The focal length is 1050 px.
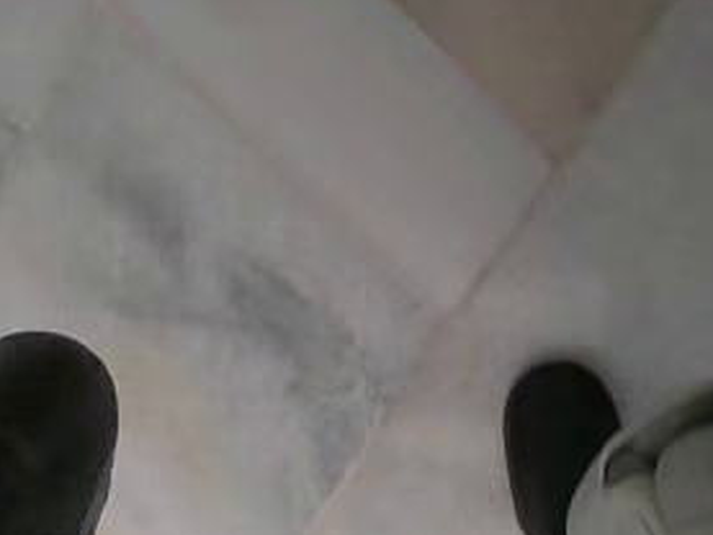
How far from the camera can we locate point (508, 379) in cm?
60.4

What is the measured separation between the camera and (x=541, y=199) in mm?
605

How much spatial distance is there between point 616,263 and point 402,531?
0.653ft

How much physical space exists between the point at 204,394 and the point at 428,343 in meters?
0.136

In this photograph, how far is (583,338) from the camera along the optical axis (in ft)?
1.972

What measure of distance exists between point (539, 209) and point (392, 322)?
0.107 metres

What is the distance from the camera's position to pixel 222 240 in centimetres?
62.2

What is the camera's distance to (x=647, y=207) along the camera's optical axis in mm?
599

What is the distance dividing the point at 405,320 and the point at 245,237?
0.105 m

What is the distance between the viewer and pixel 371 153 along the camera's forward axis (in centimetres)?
61.5

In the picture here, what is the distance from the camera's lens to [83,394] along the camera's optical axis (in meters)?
0.094

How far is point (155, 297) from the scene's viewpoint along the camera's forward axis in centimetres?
62.5

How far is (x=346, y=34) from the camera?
0.618 m

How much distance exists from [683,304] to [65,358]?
1.785 feet

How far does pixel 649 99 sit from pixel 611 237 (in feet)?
0.268

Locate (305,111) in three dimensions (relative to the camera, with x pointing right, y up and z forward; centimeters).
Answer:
(-2.9, 9.0, 61.9)

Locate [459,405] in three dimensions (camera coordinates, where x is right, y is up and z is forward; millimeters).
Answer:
(61, -81, 607)

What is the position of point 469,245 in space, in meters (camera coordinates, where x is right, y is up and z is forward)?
(0.066, 0.012, 0.608)
